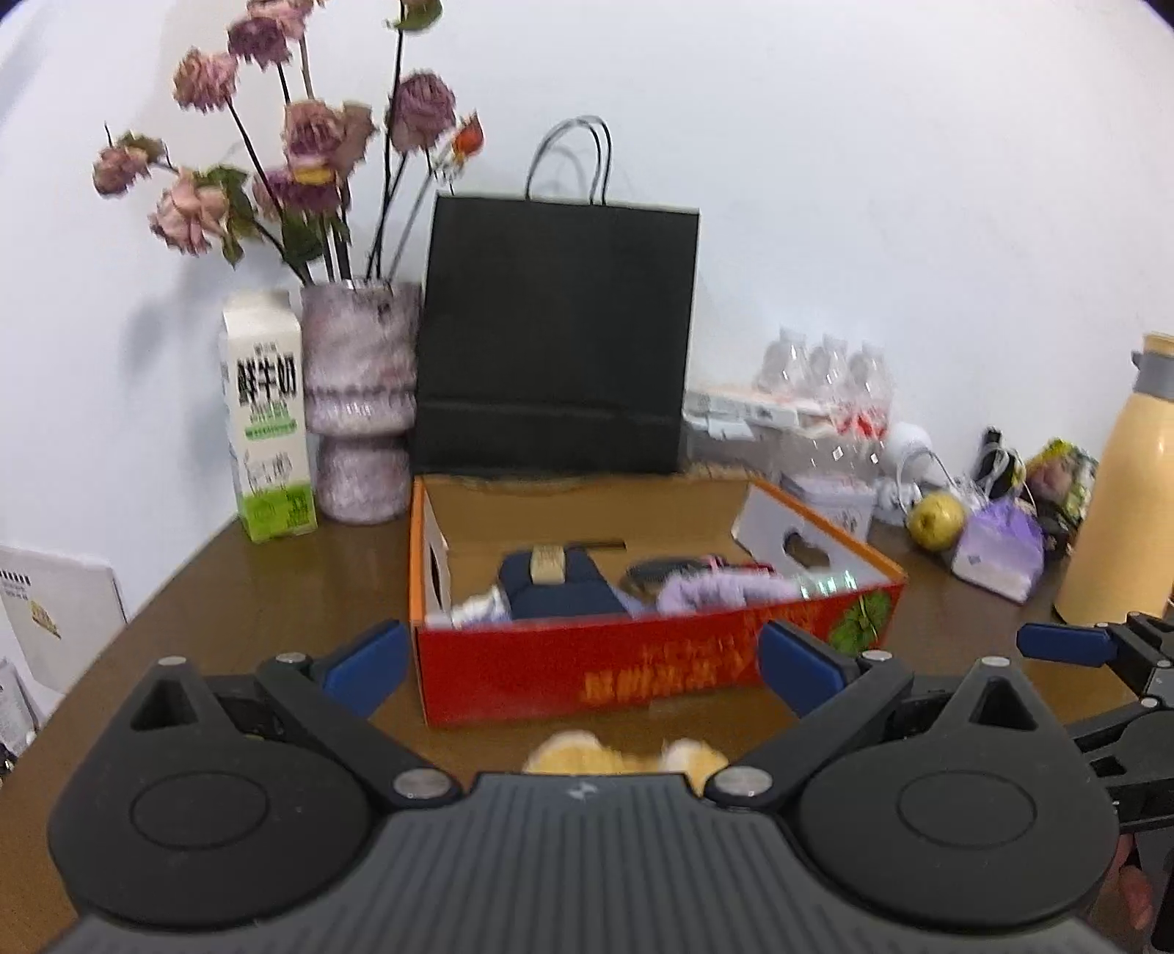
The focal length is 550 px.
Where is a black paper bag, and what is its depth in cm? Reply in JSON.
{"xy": [552, 346], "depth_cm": 49.3}
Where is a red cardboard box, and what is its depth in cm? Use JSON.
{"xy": [536, 667], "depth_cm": 27.1}
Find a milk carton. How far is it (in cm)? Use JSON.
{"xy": [263, 332], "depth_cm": 41.3}
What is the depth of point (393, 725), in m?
0.273
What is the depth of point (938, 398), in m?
0.670
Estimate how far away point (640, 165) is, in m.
0.538
